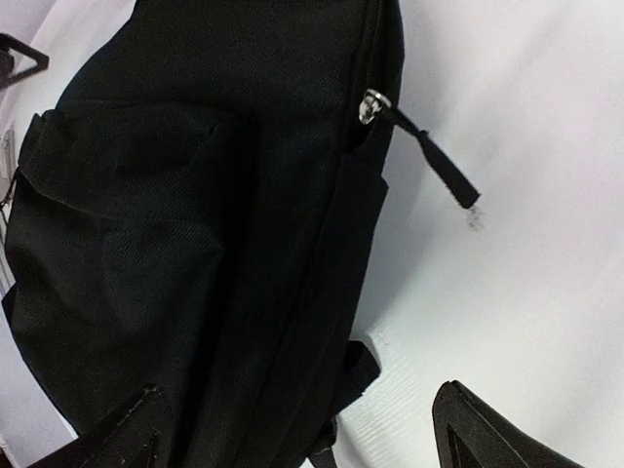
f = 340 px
1. Estimate the distance from the camera to the metal zip slider near (370, 106).
A: 7 cm B: 11 cm C: 18 cm D: 4 cm
B
2. How far do you reckon the point at (365, 314) is from the metal zip slider near (370, 106)?
A: 15 cm B: 8 cm
A
3. Which lies at a shorter distance from the camera: the point at (493, 158) or the point at (223, 452)?
A: the point at (493, 158) B: the point at (223, 452)
B
4. What depth would a depth sensor at the camera report for the point at (365, 314)?
A: 14 cm B: 22 cm C: 36 cm
B
5. What's the camera depth reading for the point at (404, 382)?
A: 11 cm B: 8 cm C: 15 cm D: 21 cm
D
6. How far is the point at (44, 252) from where the picture was taken?
A: 18 cm B: 28 cm C: 12 cm
A
7. Would you say the point at (399, 326) lies more than 41 cm from where the camera is?
A: No B: Yes
A
